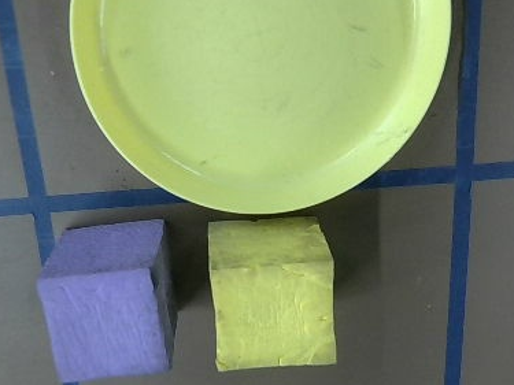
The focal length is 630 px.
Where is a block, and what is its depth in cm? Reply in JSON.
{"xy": [272, 266], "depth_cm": 30.6}
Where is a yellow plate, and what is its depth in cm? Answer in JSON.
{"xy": [259, 13], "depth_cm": 32.1}
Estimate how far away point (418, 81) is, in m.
0.322
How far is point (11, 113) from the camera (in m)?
0.339
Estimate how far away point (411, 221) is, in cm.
36.3
